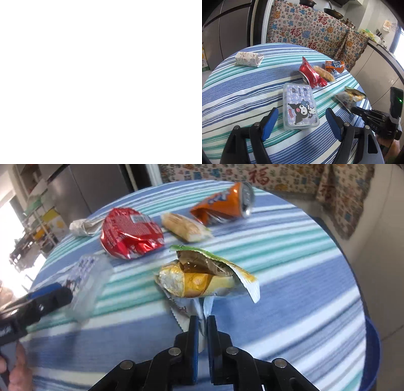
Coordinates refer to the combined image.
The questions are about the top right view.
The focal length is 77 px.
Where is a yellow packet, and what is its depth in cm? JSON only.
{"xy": [325, 74], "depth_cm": 24.6}
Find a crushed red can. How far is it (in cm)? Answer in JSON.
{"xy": [311, 77], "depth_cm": 17.7}
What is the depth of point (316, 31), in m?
0.686
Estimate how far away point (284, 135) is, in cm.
11.4
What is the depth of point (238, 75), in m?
0.162
